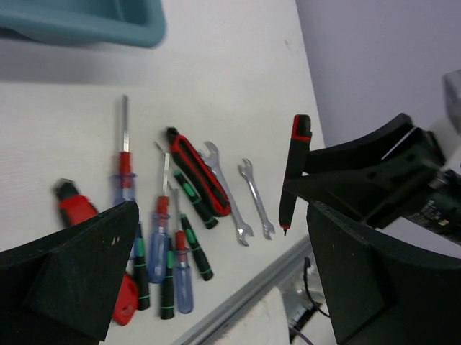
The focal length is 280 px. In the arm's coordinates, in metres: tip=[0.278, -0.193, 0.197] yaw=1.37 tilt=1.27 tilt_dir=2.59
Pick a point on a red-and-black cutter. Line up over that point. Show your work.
Red-and-black cutter: pixel (186, 157)
Where the gripper would land: (77, 223)
Gap right in the picture ≈ 0.121 m
Gap up in the picture ≈ 0.093 m
Picture right, in the arm's axes = (cos(yaw), sin(yaw)) = (cos(1.37), sin(1.37)) = (0.199, 0.980)
Picture up, in the arm's axes = (-sin(yaw), cos(yaw)) = (-0.980, 0.199)
Move = gap right × picture right + gap up × picture up = 0.121 × (0.199, 0.980) + 0.093 × (-0.980, 0.199) = (-0.067, 0.137) m
Target = tip + move = (0.278, -0.193) + (-0.067, 0.137) = (0.211, -0.056) m
Length of the move = √((-0.067)² + 0.137²) = 0.153 m
Lined up already (within 0.02 m)? 0.153 ≥ 0.02, so no
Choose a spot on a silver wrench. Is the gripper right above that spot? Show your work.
Silver wrench: pixel (245, 169)
Where the gripper would land: (77, 223)
Gap right in the picture ≈ 0.265 m
Gap up in the picture ≈ 0.107 m
Picture right, in the arm's axes = (cos(yaw), sin(yaw)) = (cos(1.37), sin(1.37)) = (0.199, 0.980)
Picture up, in the arm's axes = (-sin(yaw), cos(yaw)) = (-0.980, 0.199)
Move = gap right × picture right + gap up × picture up = 0.265 × (0.199, 0.980) + 0.107 × (-0.980, 0.199) = (-0.052, 0.281) m
Target = tip + move = (0.278, -0.193) + (-0.052, 0.281) = (0.226, 0.088) m
Length of the move = √((-0.052)² + 0.281²) = 0.286 m
Lined up (within 0.02 m)? 0.286 ≥ 0.02, so no
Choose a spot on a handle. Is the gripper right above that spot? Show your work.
Handle: pixel (199, 255)
Where the gripper would land: (77, 223)
Gap right in the picture ≈ 0.157 m
Gap up in the picture ≈ -0.035 m
Picture right, in the arm's axes = (cos(yaw), sin(yaw)) = (cos(1.37), sin(1.37)) = (0.199, 0.980)
Picture up, in the arm's axes = (-sin(yaw), cos(yaw)) = (-0.980, 0.199)
Move = gap right × picture right + gap up × picture up = 0.157 × (0.199, 0.980) + (-0.035) × (-0.980, 0.199) = (0.066, 0.147) m
Target = tip + move = (0.278, -0.193) + (0.066, 0.147) = (0.344, -0.046) m
Length of the move = √(0.066² + 0.147²) = 0.161 m
Lined up (within 0.02 m)? 0.161 ≥ 0.02, so no
